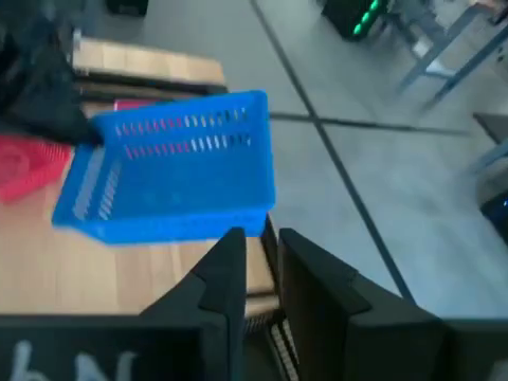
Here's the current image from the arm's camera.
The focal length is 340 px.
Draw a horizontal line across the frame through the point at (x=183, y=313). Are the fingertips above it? yes
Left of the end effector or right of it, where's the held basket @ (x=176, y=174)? left
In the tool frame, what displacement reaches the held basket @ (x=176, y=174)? left: 51 mm / down: 38 mm / forward: 193 mm
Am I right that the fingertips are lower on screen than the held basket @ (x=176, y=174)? yes
